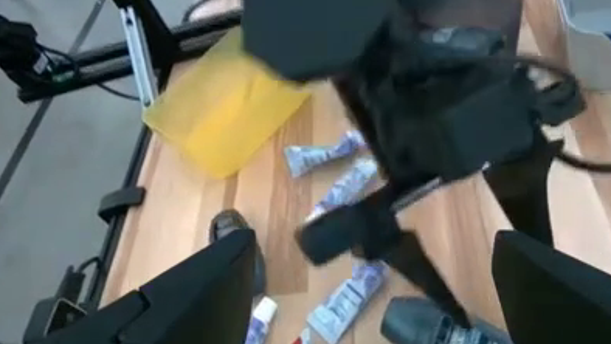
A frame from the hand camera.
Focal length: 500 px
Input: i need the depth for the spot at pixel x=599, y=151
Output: 17.7 inches.
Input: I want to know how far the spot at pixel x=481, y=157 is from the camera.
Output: 8.8 inches.
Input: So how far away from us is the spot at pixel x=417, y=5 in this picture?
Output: 24.2 inches.
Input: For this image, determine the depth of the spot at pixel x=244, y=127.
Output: 22.5 inches.
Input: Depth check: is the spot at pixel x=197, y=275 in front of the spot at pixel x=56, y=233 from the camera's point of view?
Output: Yes.
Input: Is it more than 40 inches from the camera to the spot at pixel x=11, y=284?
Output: Yes.
